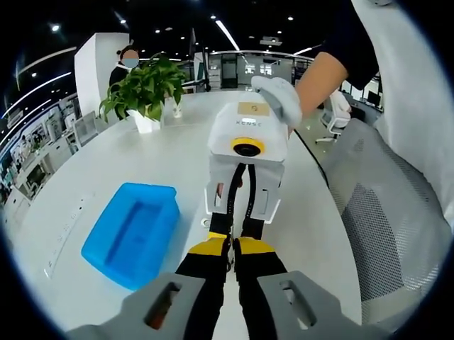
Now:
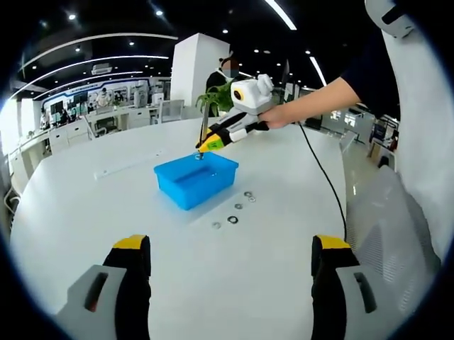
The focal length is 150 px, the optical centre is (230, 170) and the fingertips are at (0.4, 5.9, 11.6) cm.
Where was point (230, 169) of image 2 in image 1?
[169, 201]
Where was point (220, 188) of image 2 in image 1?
[168, 234]
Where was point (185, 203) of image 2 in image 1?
[136, 287]
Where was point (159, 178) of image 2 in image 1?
[91, 262]
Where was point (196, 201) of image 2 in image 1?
[150, 276]
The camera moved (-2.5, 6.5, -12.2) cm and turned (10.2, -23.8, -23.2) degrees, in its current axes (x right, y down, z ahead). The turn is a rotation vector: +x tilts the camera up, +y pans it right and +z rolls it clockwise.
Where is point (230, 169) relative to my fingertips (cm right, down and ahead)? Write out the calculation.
In image 1: (169, 201)
Lens distortion: small
Corrected for the turn = (169, 201) rotated by (-10.2, 23.8, 23.2) degrees = (220, 212)
Disparity in y = 212 − 169 = 43 px
Pixels from centre = 212 − 170 = 42 px
Depth = (focal length × move down − pixels from centre × move ahead) / disparity = (150 × 6.5 − 42 × (-12.2)) / 43 = (975 − (-512.4)) / 43 = 1487.4 / 43 = 34.6 cm
Right of the camera = (x − centre x) × depth / focal length = (230 − 230) × 34.6 / 150 = 0.0 cm
Down from the camera = (y − centre y) × depth / focal length = (169 − 170) × 34.6 / 150 = -0.2 cm
From the fingertips = (right, down, depth) − fingertips = (0.0, -0.2, 34.6) − (0.4, 5.9, 11.6) = (-0.4, -6.1, 23.0) cm
Between the fingers? no
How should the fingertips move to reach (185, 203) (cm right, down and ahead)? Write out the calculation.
In image 1: (136, 287)
Lens distortion: too large to triangulate
Estimated depth ≈ 25.9 cm
Right of the camera ≈ -8.1 cm
Down from the camera ≈ 5.9 cm
From the fingertips = (right, down, depth) − fingertips = (-8.1, 5.9, 25.9) − (0.4, 5.9, 11.6) = (-8.5, 0.0, 14.3) cm
Between the fingers? no
